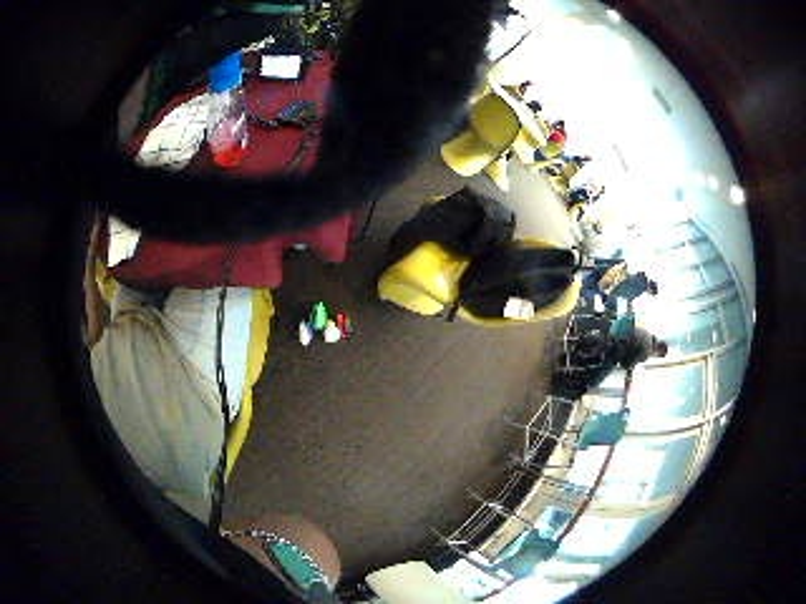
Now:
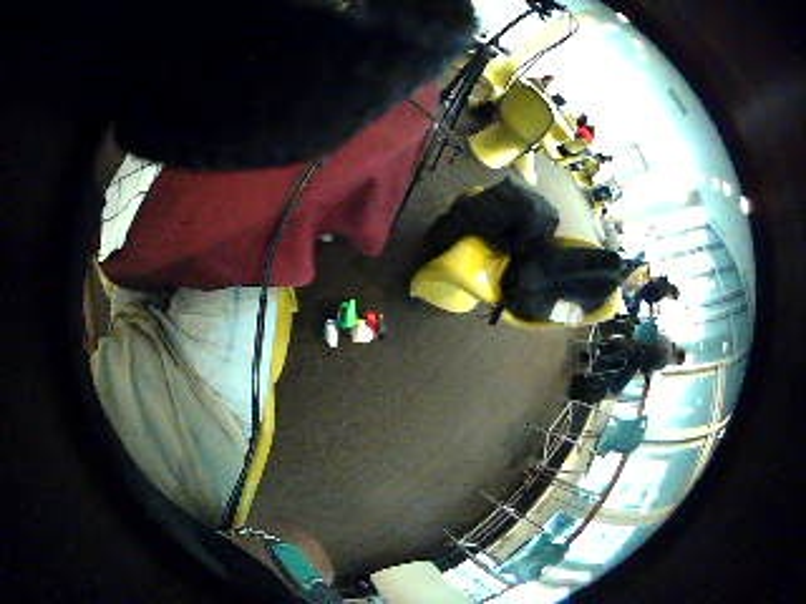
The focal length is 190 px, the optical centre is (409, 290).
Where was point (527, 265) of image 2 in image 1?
[483, 266]
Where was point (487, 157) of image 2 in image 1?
[459, 165]
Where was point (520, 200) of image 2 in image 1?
[475, 205]
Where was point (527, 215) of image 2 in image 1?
[482, 219]
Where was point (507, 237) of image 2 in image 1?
[461, 241]
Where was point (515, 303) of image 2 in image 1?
[473, 303]
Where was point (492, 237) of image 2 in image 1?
[447, 242]
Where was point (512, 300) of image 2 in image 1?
[468, 300]
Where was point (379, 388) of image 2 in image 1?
[353, 387]
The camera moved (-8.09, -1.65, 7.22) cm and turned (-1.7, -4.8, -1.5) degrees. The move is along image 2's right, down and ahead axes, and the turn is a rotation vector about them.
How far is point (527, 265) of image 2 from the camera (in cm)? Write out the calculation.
Match in image 1: (483, 266)
Lens distortion: too large to triangulate
Depth ~ 63.5 cm
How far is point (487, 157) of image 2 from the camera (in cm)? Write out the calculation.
Match in image 1: (459, 165)
Lens distortion: too large to triangulate
Depth ~ 141.9 cm
